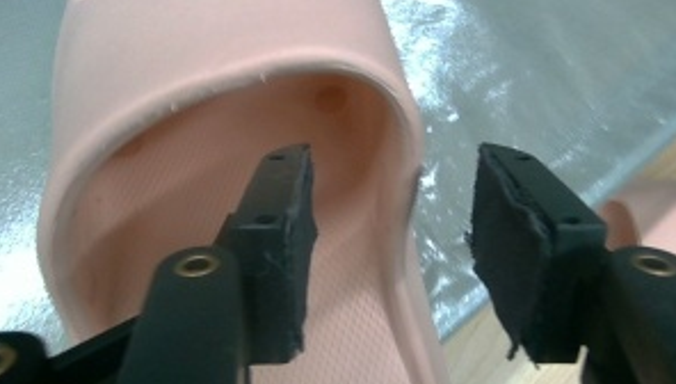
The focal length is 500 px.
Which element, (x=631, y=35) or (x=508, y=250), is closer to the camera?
(x=508, y=250)

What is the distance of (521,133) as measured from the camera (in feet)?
0.619

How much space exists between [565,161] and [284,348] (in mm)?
142

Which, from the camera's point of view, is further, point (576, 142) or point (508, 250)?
point (576, 142)

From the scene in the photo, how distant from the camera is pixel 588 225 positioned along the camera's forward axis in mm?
77

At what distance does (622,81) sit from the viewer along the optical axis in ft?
0.645

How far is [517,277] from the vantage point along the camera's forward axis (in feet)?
0.289

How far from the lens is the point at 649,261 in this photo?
7.4 centimetres

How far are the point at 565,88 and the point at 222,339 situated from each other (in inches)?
7.08

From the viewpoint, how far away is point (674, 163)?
40.6 centimetres

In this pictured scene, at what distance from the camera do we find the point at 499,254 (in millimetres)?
95

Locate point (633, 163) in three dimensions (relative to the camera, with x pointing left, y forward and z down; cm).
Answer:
(-11.2, 18.2, -1.1)

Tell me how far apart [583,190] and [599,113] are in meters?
0.036

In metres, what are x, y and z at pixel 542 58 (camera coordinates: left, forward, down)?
(-0.084, 0.201, -0.055)

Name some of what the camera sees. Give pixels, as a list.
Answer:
- slipper (220, 51)

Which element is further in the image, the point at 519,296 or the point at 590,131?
the point at 590,131

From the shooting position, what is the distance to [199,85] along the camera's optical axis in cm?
10.3
